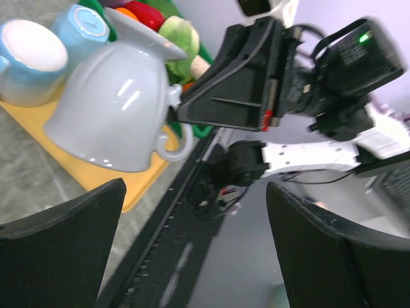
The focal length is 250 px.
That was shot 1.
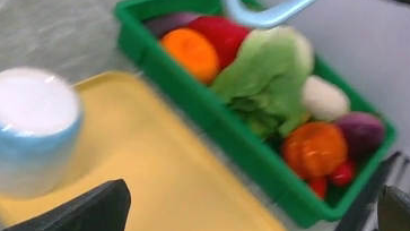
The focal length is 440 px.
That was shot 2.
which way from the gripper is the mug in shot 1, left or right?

left

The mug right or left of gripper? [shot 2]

left

